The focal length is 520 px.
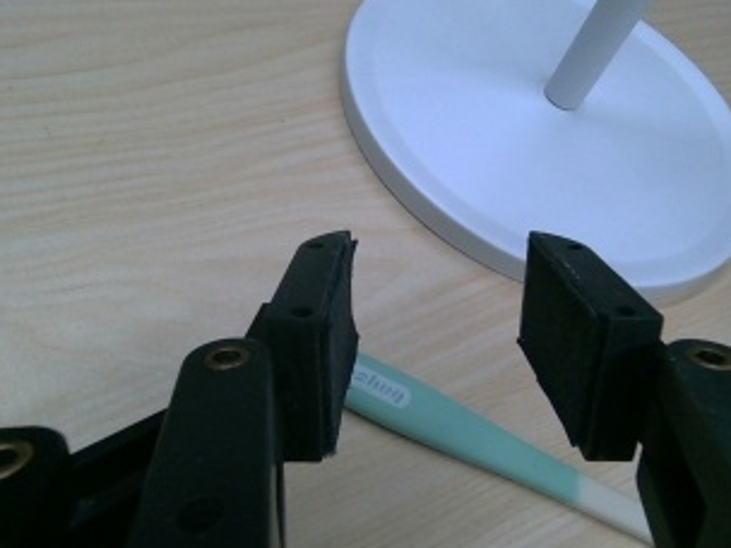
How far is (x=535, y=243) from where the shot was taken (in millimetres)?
108

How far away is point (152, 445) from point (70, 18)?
21.5 centimetres

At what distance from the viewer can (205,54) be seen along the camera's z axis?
0.737 ft

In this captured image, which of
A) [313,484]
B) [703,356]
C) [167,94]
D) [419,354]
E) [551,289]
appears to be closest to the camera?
[703,356]

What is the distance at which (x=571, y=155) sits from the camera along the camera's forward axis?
0.729 ft

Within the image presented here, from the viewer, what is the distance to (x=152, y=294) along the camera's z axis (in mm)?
167

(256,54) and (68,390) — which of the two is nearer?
(68,390)

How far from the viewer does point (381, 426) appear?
0.520 ft

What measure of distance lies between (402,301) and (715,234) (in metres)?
0.146

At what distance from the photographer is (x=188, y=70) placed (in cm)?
21.8

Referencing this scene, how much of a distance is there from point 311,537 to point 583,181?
0.171 m

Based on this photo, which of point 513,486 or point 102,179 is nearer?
point 513,486

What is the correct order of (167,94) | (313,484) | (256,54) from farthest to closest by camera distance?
1. (256,54)
2. (167,94)
3. (313,484)

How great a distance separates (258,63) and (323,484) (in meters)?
0.173

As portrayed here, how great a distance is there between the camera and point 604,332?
0.077 meters

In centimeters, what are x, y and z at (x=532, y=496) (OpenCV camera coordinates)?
(5.2, 6.8, 15.6)

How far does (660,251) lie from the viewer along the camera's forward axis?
20.4 centimetres

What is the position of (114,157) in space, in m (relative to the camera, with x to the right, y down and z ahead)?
(-0.088, -0.041, 0.190)

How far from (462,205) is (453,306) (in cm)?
3.9

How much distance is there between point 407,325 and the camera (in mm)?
177

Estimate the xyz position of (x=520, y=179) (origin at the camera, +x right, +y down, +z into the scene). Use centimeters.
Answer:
(6.4, -3.9, 20.9)

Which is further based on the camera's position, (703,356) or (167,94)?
(167,94)

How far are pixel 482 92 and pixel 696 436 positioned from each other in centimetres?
19.8
